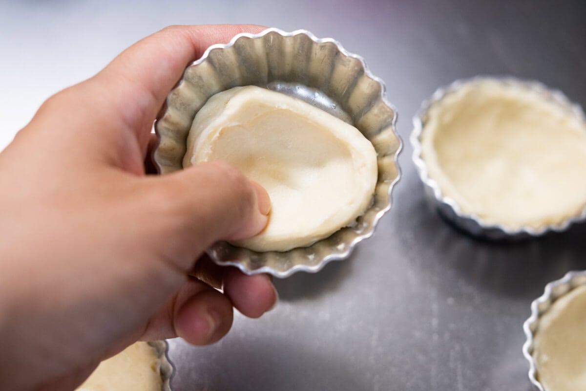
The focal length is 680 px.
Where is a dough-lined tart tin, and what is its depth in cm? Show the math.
Position in the image: (308, 84)
Opposite edges: (232, 38), (364, 237)
Apparent size = √((364 - 232)² + (237 - 38)²) = 239 px
Actual size ≈ 7.0 cm
Depth = focal length · actual size / apparent size = 680 · 7.0 / 239 = 19.9 cm
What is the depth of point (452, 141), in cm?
26.8
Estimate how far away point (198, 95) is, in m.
0.20
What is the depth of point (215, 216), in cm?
16.6
